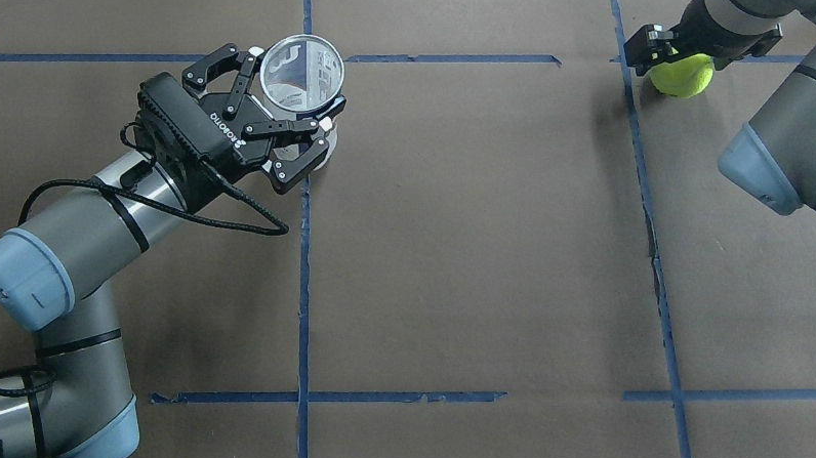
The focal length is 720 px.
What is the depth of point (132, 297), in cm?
79.2
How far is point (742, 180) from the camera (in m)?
0.605
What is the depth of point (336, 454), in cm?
73.6
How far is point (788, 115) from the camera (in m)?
0.592
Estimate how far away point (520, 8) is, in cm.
92.9
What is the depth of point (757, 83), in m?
0.891
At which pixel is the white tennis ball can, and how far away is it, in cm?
(300, 73), 74.5 cm
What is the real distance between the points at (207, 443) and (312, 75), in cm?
39.5
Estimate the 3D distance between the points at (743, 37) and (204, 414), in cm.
66.4
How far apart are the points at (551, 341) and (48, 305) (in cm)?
52.3
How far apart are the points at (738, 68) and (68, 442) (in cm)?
86.5
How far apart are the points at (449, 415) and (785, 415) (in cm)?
35.5
